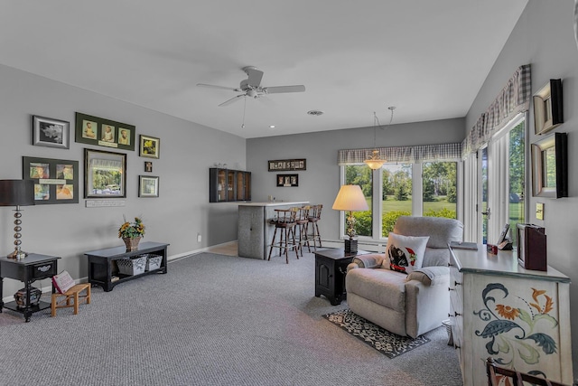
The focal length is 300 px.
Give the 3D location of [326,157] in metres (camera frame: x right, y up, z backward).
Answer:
(0.84, 0.79, -6.84)

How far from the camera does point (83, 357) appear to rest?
2.29 metres

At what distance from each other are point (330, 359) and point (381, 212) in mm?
4436

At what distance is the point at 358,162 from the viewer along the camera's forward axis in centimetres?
640

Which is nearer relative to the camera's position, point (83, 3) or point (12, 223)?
point (83, 3)

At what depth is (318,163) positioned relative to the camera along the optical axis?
6906mm

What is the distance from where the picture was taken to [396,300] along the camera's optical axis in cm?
251

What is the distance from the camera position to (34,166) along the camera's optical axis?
3.59 m

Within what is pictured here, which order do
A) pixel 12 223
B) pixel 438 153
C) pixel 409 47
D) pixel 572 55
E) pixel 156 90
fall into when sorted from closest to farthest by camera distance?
pixel 572 55 → pixel 409 47 → pixel 12 223 → pixel 156 90 → pixel 438 153

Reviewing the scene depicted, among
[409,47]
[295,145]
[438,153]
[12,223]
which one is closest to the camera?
[409,47]

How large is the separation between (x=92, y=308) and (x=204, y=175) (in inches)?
135

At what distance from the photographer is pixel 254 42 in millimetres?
2811

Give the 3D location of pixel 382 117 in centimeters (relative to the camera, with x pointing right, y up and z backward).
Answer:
(171, 139, -557)

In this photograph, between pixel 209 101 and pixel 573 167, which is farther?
pixel 209 101

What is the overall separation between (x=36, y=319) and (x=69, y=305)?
33cm

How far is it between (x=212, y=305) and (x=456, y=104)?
179 inches

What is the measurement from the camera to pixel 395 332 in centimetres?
256

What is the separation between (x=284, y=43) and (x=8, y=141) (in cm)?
323

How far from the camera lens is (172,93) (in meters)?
4.27

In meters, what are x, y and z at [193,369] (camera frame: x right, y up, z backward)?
(-0.67, -1.24, -2.14)

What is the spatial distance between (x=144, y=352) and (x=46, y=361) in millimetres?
674

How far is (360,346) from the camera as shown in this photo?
8.05 feet

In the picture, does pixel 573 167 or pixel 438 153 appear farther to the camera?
pixel 438 153
